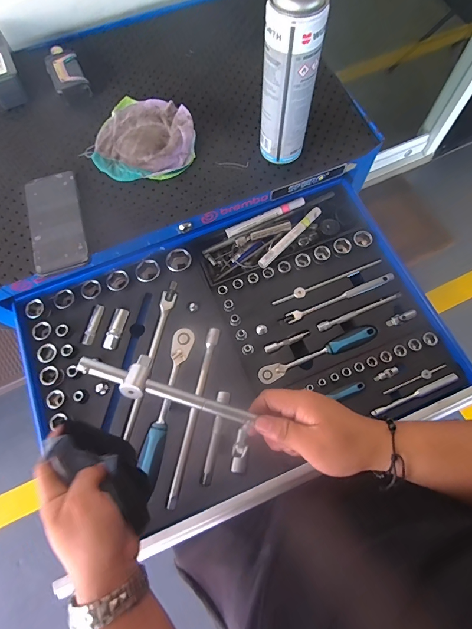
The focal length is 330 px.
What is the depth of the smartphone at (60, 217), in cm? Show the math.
Opposite edges: (46, 176), (63, 270)
Real size across the view ≈ 13.8 cm
Size in pixels = √((63 - 46)² + (270 - 176)²) = 96 px
Depth = focal length × real size / size in pixels = 330 × 13.8 / 96 = 47.4 cm
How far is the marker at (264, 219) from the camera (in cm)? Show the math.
Opposite edges: (226, 234), (304, 200)
Real size across the view ≈ 14.5 cm
Size in pixels = √((304 - 226)² + (234 - 200)²) = 85 px
Depth = focal length × real size / size in pixels = 330 × 14.5 / 85 = 56.3 cm
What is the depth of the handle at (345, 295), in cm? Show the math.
Opposite edges: (284, 320), (393, 274)
Real size across the view ≈ 18.5 cm
Size in pixels = √((393 - 284)² + (320 - 274)²) = 118 px
Depth = focal length × real size / size in pixels = 330 × 18.5 / 118 = 51.7 cm
